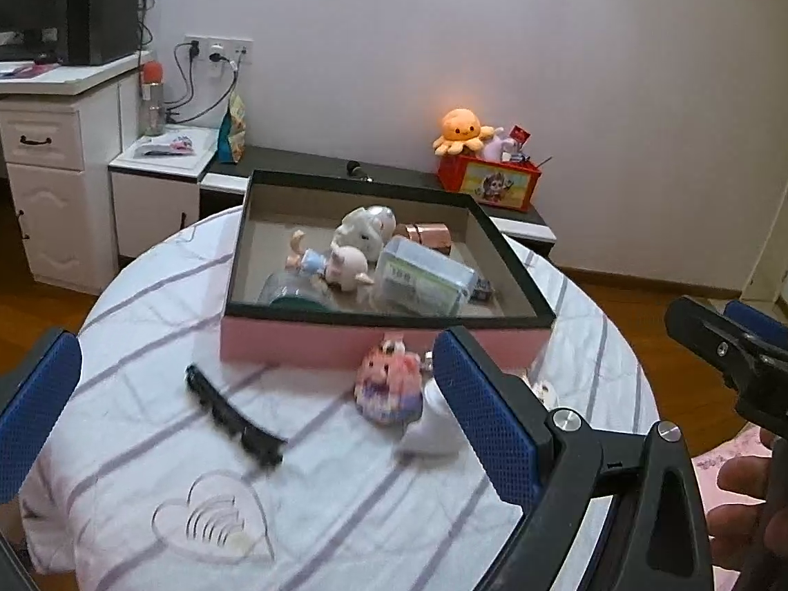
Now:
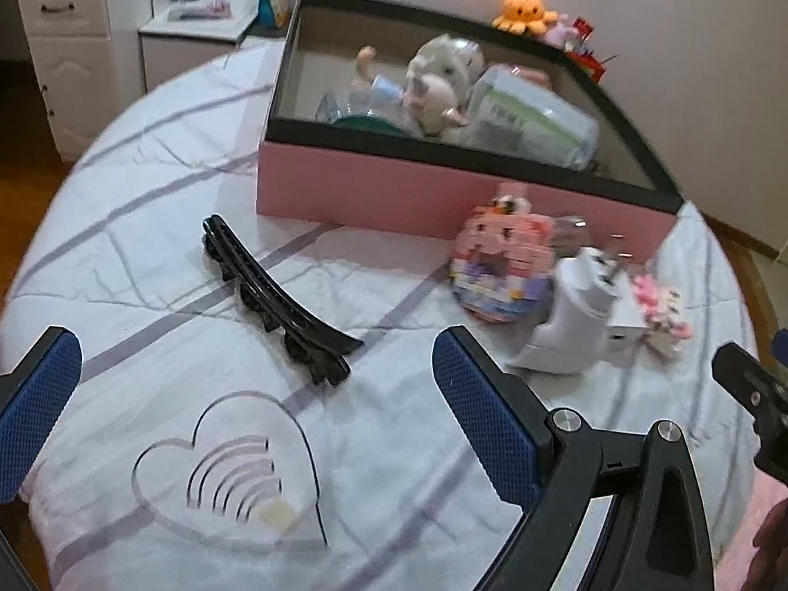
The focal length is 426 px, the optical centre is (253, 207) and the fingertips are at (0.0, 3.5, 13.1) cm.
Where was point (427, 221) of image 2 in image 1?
[338, 360]
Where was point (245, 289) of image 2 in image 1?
[215, 410]
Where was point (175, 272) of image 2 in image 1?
[169, 401]
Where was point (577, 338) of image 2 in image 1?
[441, 432]
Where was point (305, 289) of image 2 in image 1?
[254, 409]
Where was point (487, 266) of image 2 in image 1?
[376, 389]
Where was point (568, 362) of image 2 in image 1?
[439, 447]
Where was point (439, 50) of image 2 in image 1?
[357, 221]
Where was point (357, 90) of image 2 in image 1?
[291, 265]
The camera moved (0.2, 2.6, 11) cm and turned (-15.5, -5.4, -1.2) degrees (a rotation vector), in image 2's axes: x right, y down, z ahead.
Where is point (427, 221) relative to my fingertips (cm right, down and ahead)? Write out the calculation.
In image 1: (338, 360)
Lens distortion: too large to triangulate
Depth by eye: about 21.0 cm
Right of the camera: about 9.1 cm
Down from the camera: about 0.8 cm
Offset = (right, down, depth) - fingertips = (9.1, 0.8, 21.0) - (0.0, 3.5, 13.1) = (9.1, -2.7, 7.9) cm
Would closing now pinch that exact spot? no
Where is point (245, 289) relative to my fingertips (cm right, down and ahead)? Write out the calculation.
In image 1: (215, 410)
Lens distortion: too large to triangulate
Depth by eye: about 17.9 cm
Right of the camera = (x - centre x) * depth / focal length = (245 - 253) * 17.9 / 426 = -0.3 cm
Down from the camera = (y - centre y) * depth / focal length = (289 - 207) * 17.9 / 426 = 3.4 cm
Offset = (right, down, depth) - fingertips = (-0.3, 3.4, 17.9) - (0.0, 3.5, 13.1) = (-0.3, -0.1, 4.8) cm
Would closing now pinch that exact spot? no
